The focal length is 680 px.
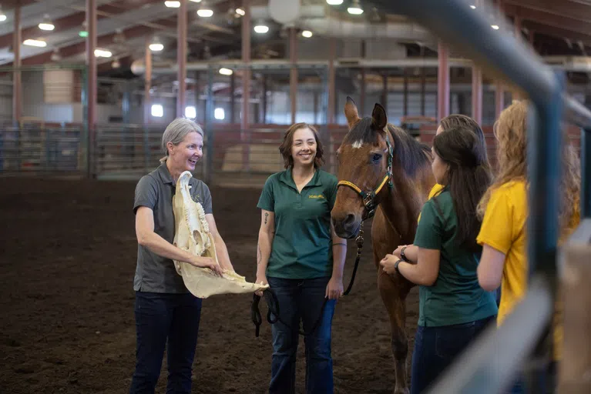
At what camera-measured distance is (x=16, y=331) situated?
4.52 meters

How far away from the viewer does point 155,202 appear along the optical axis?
283 cm

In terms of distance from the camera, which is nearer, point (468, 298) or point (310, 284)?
point (468, 298)

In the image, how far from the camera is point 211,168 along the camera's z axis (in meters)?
13.2

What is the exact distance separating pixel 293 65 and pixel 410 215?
31.9 ft

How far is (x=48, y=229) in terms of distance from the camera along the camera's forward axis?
909 centimetres

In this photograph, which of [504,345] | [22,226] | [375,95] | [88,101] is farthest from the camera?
[375,95]

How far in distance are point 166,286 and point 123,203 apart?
9090 mm

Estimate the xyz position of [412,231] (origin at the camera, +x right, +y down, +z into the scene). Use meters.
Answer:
(0.57, 0.17, 3.29)

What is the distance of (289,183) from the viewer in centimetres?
314

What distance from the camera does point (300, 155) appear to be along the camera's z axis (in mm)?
3105

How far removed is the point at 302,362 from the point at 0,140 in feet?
42.1

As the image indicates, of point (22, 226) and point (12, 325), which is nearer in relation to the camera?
point (12, 325)

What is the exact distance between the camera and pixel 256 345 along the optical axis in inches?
172

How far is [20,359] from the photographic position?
3.94m

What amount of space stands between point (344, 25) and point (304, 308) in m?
15.0

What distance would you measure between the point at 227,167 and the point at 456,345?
549 inches

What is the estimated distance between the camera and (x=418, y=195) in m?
3.27

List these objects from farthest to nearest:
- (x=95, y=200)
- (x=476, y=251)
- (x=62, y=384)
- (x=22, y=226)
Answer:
(x=95, y=200)
(x=22, y=226)
(x=62, y=384)
(x=476, y=251)

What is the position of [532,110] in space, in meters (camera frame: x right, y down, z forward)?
(0.30, -0.11, 0.85)

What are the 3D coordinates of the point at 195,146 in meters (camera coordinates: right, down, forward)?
(-0.42, -0.21, 2.86)

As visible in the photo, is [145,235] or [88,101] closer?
[145,235]

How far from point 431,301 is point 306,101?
26.9 metres
